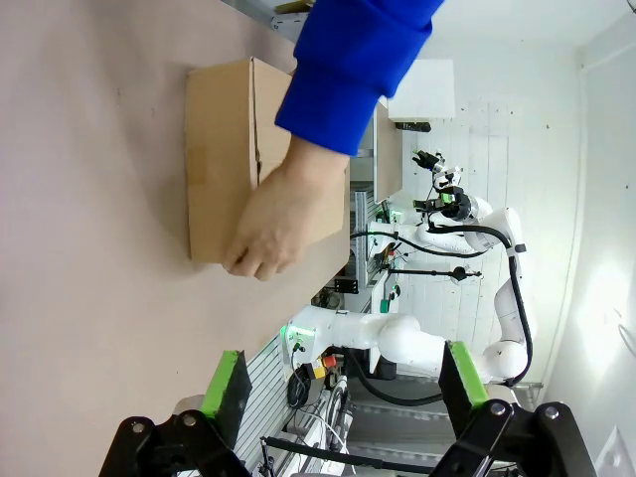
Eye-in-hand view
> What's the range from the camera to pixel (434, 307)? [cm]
about 349 cm
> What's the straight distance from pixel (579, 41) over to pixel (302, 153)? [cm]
about 321 cm
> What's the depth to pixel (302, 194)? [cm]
about 37 cm
